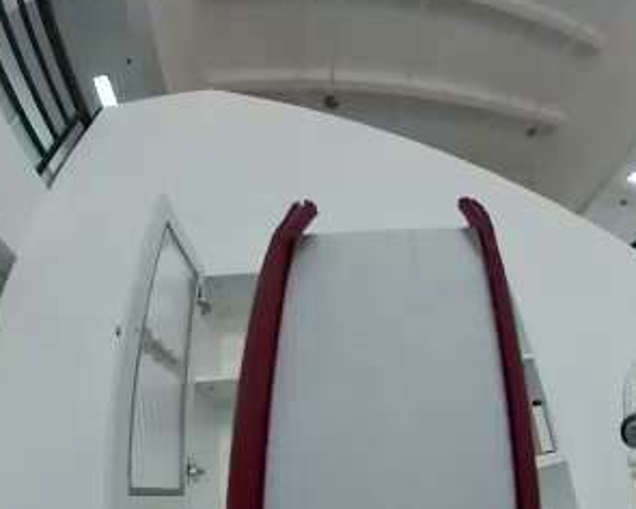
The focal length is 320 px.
Query: Are the camera and the spot at [102, 333] separated by more than 0.5 m? True or false?
Result: True.
Query: Depth to the spot at [257, 456], please.
Result: Approximately 0.070 m.
Query: If I'm looking through this camera, how far away is the spot at [324, 449]?
Result: Approximately 0.070 m.
Query: Estimate the distance from the camera to the spot at [628, 307].
Result: Approximately 1.205 m.
Query: Estimate the camera's range to the spot at [583, 331].
Result: Approximately 1.089 m.
Query: Is the spot at [417, 460] more distant from the camera than 0.1 m? True or false?
Result: False.
Query: Estimate the camera's range to the spot at [147, 367].
Result: Approximately 0.564 m.
Query: Let me check the distance from the spot at [417, 460] to the spot at [257, 456].
Result: Approximately 0.040 m.
